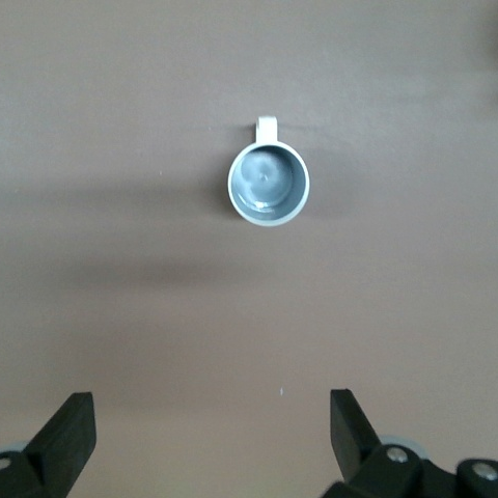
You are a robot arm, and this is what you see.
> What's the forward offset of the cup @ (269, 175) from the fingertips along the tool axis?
about 0.340 metres
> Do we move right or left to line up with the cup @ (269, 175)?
right
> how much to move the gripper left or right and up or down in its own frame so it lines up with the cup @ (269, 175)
0.049 metres to the right and 0.112 metres up
